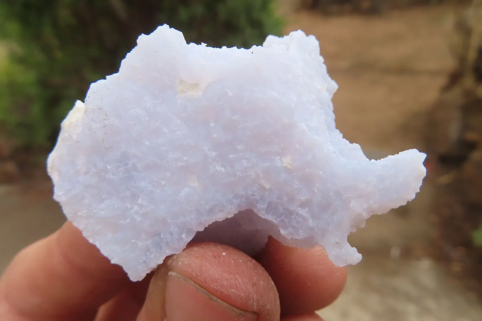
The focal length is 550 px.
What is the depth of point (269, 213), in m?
0.09
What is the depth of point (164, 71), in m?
0.09
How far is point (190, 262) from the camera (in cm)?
9.2
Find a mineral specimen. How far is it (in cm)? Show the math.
Location: (218, 155)
Endpoints: (53, 150), (423, 158)
Size in pixels = sqrt((423 - 53)^2 + (158 - 150)^2) = 370 px
Physical size ≈ 6.2 cm
Depth = focal length * physical size / size in pixels = 550 * 6.2 / 370 = 9.2 cm
